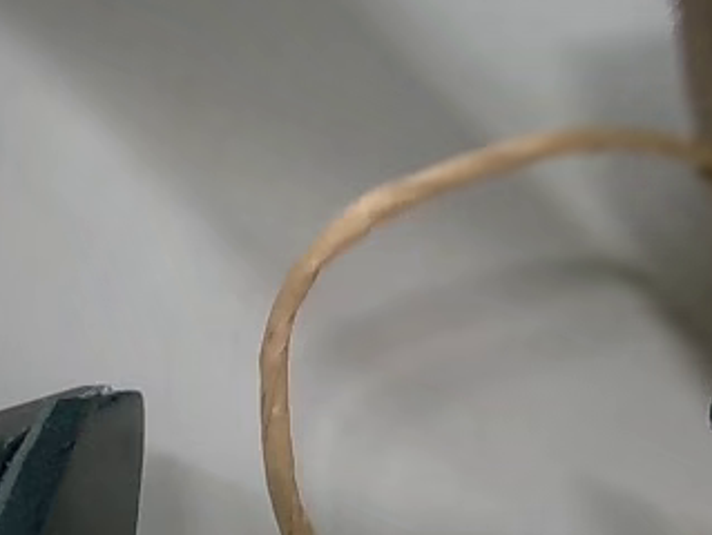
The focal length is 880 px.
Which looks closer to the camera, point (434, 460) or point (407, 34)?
point (434, 460)

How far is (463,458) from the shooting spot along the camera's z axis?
0.137m

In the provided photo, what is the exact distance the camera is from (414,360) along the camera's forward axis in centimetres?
14.4

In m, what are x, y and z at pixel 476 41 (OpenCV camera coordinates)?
(0.026, -0.049, 0.198)

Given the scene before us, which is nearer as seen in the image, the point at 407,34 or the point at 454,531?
the point at 454,531

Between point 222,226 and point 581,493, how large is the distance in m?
0.074

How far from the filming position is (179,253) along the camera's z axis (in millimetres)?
145

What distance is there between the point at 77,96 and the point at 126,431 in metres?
0.087

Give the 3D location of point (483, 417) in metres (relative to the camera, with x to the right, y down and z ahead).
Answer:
(0.021, 0.025, 0.142)

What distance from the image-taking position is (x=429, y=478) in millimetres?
133

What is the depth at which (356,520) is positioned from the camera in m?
0.124

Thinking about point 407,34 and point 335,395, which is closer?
point 335,395

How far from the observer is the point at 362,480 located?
128 millimetres

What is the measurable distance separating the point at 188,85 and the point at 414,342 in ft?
0.216

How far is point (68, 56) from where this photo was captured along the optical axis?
6.46 inches

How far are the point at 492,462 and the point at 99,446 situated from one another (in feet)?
0.242

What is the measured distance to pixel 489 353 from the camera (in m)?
0.149

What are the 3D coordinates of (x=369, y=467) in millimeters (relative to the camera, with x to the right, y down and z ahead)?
(2, 30, 130)

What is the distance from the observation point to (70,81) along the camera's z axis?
16.1cm

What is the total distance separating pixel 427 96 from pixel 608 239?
0.151 ft
